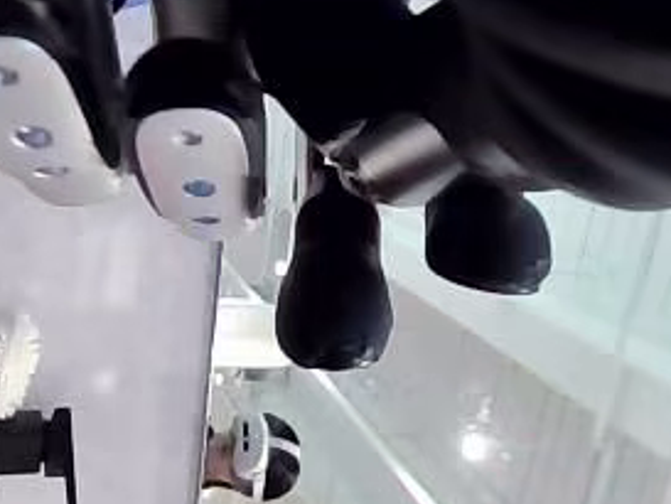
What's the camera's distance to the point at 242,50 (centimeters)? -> 10.2 cm
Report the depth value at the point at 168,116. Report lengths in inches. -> 3.8 in
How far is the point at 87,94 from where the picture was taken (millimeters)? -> 97 mm
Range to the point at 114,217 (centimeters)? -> 59.9 cm
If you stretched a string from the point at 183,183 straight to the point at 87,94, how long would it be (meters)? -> 0.019 m
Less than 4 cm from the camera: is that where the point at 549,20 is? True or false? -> false
